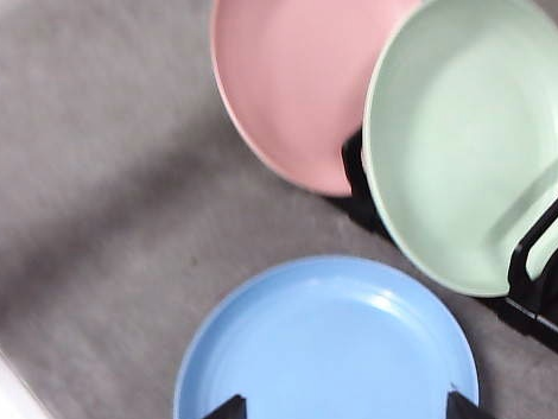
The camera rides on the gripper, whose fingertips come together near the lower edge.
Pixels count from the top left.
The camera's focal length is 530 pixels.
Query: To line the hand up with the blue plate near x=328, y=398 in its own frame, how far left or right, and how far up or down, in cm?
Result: 1.1 cm to the left, then 13.5 cm down
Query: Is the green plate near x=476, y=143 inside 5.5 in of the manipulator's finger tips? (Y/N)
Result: N
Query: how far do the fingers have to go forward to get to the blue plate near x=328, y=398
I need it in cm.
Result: about 21.1 cm
